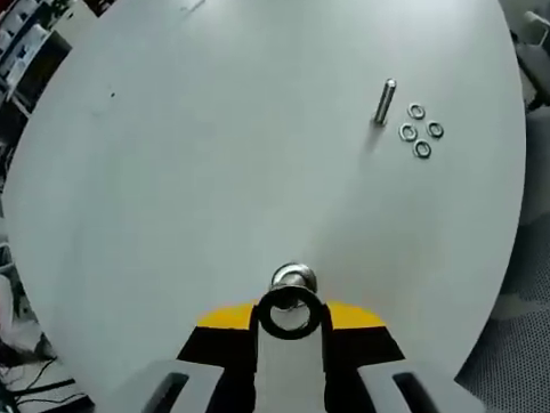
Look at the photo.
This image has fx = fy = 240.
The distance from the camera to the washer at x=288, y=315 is 19.5 cm.
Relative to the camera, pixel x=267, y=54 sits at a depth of 25.4 cm.
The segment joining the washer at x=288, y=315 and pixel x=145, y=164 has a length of 22.8 cm.
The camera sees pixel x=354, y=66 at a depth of 22.7 cm.
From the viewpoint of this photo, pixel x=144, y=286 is 22.8 cm away.
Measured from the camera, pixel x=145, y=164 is 25.7 cm away.
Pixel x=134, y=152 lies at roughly 26.6 cm from the camera.
